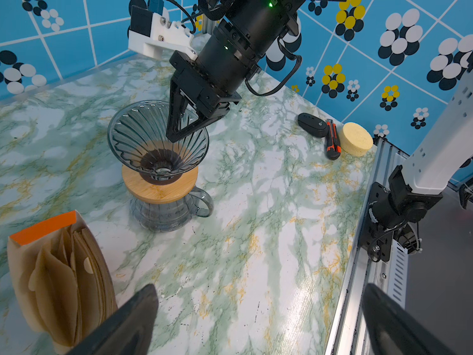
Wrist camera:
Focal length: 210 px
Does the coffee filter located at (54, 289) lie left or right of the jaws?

Left

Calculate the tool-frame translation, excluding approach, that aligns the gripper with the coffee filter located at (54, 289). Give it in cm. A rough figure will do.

21 cm left and 11 cm down

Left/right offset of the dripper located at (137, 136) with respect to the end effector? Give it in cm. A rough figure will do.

16 cm left

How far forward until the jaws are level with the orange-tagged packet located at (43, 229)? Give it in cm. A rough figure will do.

11 cm

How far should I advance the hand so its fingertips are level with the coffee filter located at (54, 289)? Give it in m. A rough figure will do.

0.09 m

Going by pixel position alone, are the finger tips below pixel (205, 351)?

No

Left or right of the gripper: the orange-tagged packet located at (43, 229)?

Left

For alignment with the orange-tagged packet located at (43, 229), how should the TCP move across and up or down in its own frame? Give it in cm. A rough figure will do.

22 cm left and 6 cm down

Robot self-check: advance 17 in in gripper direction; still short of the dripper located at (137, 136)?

No

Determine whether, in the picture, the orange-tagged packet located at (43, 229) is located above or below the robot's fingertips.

Above

